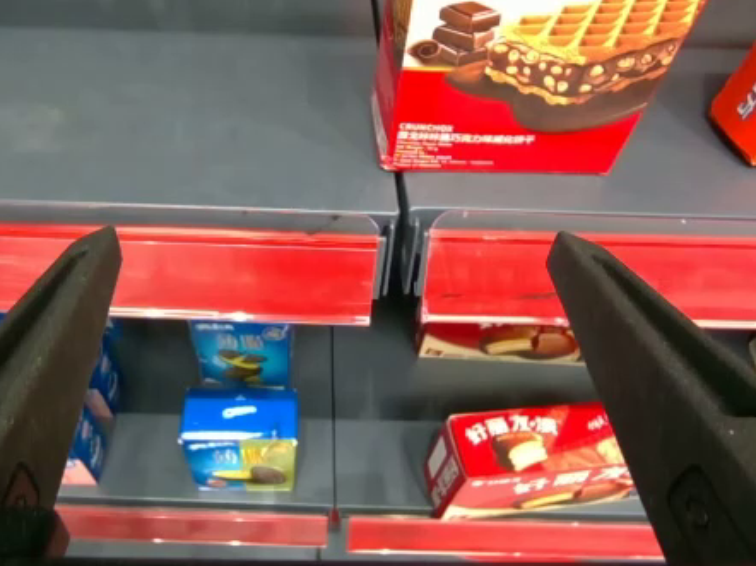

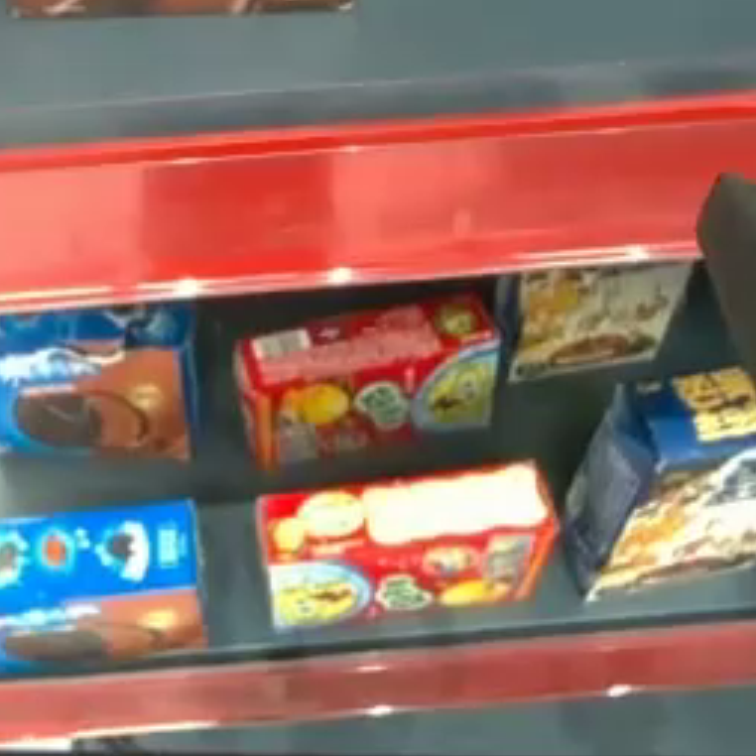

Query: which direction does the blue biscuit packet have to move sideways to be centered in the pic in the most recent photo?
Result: right
